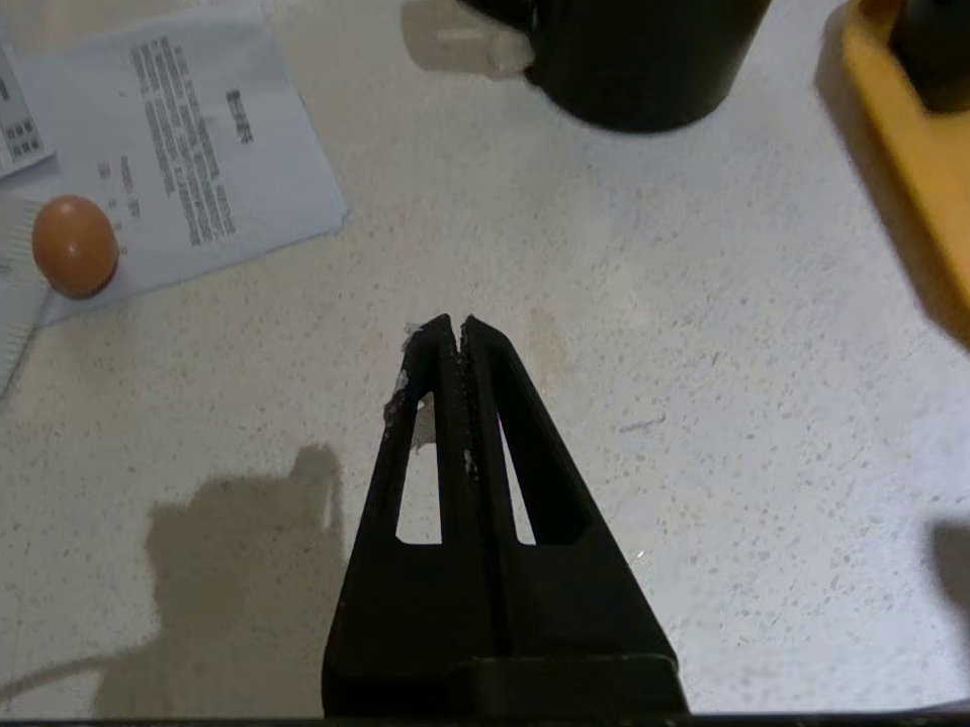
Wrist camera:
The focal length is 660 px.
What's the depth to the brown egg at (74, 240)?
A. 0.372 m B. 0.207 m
A.
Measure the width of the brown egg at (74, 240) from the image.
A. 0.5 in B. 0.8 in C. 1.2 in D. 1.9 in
D.
